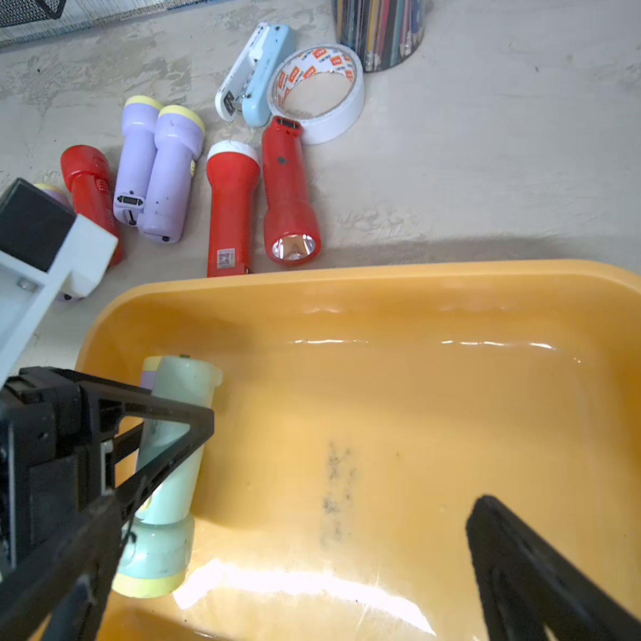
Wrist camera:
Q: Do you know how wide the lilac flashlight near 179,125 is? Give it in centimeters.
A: 3.6cm
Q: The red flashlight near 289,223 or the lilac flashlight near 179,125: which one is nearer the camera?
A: The red flashlight
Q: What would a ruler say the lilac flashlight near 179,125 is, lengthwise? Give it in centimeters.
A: 12.4cm
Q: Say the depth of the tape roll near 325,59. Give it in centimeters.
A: 35.4cm
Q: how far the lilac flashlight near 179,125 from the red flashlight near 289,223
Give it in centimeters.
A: 16.0cm
